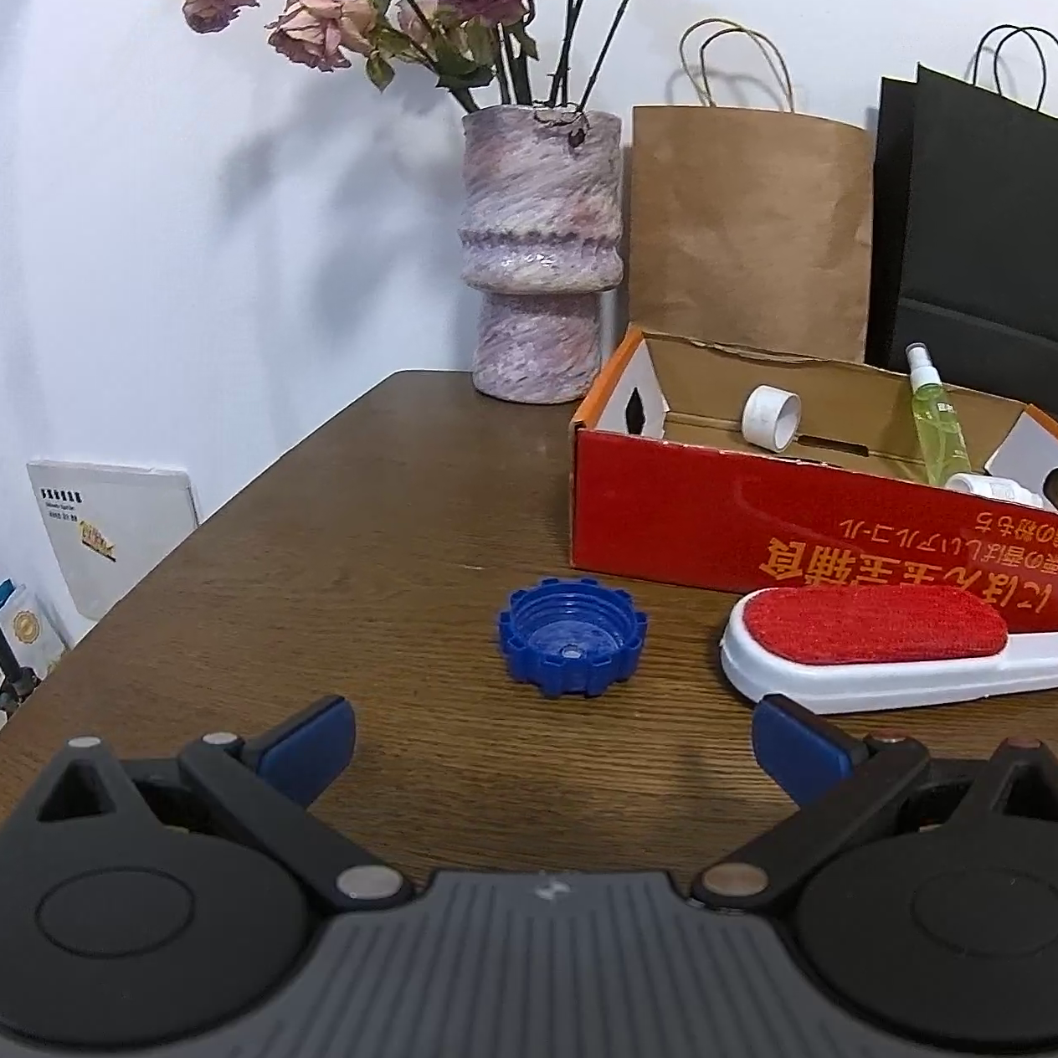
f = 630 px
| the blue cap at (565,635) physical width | 52 millimetres |
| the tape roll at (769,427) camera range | 409 millimetres |
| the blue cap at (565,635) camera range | 234 millimetres |
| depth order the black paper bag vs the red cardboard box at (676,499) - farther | the black paper bag |
